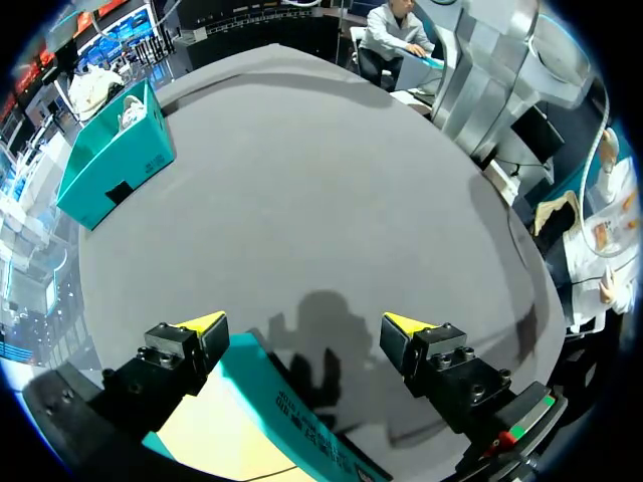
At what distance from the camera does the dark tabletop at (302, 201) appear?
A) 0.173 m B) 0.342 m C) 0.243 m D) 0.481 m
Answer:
B) 0.342 m
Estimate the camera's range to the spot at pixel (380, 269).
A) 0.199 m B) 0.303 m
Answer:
B) 0.303 m
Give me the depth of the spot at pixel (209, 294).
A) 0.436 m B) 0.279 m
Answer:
B) 0.279 m
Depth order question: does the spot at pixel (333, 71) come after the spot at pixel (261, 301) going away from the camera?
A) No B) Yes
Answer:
B) Yes
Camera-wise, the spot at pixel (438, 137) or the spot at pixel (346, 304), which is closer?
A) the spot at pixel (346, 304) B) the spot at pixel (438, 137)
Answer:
A) the spot at pixel (346, 304)
